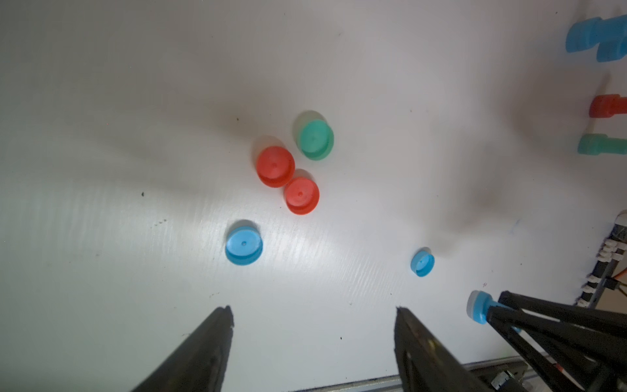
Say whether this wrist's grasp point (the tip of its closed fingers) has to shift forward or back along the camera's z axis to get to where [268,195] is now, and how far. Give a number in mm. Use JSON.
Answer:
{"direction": "forward", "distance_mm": 64}

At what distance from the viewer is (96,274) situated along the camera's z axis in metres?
0.134

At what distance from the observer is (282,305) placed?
19.0 centimetres

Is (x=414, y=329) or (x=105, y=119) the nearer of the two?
(x=414, y=329)

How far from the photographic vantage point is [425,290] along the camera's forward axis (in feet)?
0.849

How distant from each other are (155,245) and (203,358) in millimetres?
97

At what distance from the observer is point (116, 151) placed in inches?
4.78

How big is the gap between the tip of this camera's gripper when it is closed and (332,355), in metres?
0.174

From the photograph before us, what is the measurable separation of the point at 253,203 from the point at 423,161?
15.6 centimetres

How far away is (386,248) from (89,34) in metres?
0.245

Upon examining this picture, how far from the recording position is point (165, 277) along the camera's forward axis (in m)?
0.149

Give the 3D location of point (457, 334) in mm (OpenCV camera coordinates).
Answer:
(212, 189, 317)

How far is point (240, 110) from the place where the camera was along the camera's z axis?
138 millimetres

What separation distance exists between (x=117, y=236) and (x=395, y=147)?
206 millimetres

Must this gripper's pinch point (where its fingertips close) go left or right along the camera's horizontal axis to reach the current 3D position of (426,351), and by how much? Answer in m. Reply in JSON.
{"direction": "right", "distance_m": 0.036}

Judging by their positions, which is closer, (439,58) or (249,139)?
(249,139)

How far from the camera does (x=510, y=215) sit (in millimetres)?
281

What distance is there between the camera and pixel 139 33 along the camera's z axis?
0.112 metres

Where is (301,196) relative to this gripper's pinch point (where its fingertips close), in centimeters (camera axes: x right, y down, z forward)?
(-0.9, -5.0, 7.0)

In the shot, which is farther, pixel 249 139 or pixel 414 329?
pixel 249 139

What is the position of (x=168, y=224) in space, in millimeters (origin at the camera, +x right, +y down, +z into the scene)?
(-93, 17, 140)

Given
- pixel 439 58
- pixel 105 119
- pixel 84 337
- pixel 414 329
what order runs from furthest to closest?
1. pixel 439 58
2. pixel 84 337
3. pixel 105 119
4. pixel 414 329

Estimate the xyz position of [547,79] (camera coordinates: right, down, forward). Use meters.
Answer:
(0.253, -0.117, 0.234)

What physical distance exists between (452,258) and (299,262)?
0.195 m

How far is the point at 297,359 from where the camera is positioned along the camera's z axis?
21.4 centimetres

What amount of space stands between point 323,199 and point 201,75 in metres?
0.111

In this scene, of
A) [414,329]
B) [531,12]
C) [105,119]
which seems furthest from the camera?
[531,12]
